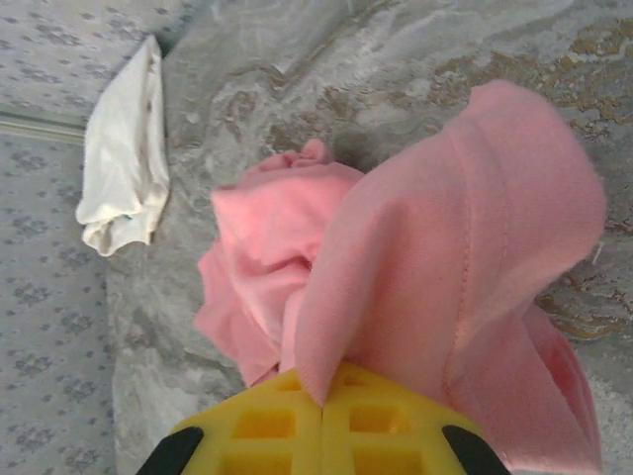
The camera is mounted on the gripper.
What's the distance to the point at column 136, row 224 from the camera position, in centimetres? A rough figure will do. 53 cm
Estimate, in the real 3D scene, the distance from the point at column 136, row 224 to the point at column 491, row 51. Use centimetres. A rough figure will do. 48 cm
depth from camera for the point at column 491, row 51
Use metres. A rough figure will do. 0.20 m
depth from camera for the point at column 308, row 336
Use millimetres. 76 mm
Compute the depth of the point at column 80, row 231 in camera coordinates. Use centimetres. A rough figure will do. 71 cm
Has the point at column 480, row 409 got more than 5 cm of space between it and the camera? yes
